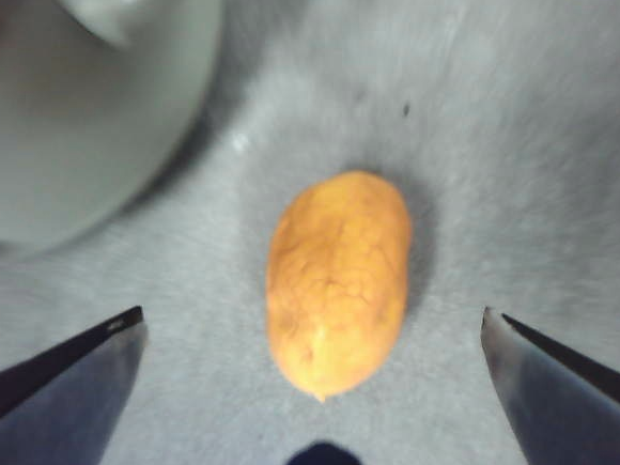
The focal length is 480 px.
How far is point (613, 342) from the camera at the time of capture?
214mm

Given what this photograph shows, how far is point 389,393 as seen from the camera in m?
0.23

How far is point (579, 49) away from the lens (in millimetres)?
229

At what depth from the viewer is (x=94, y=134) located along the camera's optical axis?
0.18m

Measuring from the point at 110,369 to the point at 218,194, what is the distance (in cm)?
15.2

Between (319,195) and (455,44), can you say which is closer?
(319,195)

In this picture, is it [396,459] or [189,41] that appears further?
[396,459]

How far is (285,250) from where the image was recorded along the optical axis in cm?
19.0

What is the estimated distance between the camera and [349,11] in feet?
0.82

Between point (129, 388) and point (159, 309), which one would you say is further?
point (159, 309)

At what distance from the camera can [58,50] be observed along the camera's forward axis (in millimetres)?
146

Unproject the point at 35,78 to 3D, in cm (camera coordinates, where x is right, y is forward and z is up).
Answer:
(-8.2, 14.6, 4.6)

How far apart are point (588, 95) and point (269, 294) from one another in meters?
0.18

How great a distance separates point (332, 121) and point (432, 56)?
0.194 feet

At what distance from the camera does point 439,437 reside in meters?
0.22

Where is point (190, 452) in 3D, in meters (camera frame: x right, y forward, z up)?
(-0.058, 0.240, -0.108)

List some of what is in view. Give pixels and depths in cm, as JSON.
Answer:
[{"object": "potato", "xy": [337, 279], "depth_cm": 17.8}]

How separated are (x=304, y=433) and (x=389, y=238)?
0.11 m
